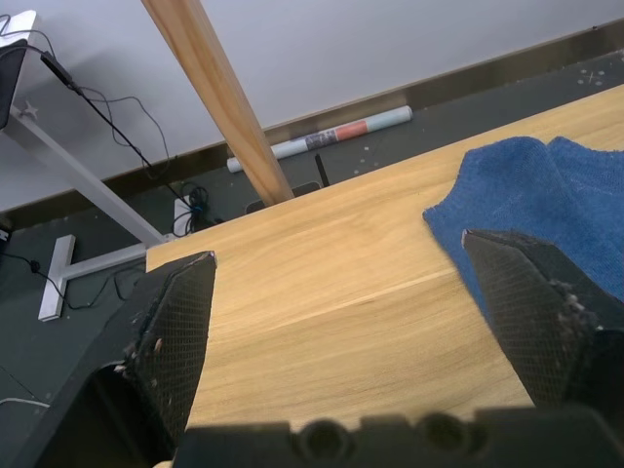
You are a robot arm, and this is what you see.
The spot at [219, 80] closer than the spot at [376, 130]? Return a boolean.
Answer:
true
The spot at [416, 269] vs the spot at [515, 344]: is the first one nearer the camera? Return a boolean.
Answer:
false
Would you say the spot at [125, 339] lies more than 2.8 cm from where the camera is? Return a boolean.
Answer:
true
At what distance from the camera does the spot at [110, 348] appear? (Unit: cm)
Answer:
around 6.4 cm
How far from the camera would you say the spot at [596, 23] is? (Unit: cm)
Answer:
around 109.2 cm
Find the real distance, not the image one, between the spot at [125, 339] and the spot at [219, 80]. (Unit: cm)
Answer:
around 19.8 cm
